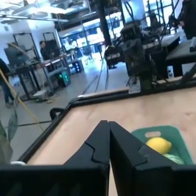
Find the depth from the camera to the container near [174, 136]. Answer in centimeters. 37.5 centimeters.
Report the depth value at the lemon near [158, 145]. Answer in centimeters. 36.4 centimeters.
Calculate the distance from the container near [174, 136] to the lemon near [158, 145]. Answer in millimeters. 42 millimeters.
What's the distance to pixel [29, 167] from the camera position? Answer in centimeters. 3.5 centimeters.
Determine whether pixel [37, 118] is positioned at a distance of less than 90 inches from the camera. No.
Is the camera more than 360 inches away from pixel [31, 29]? No.
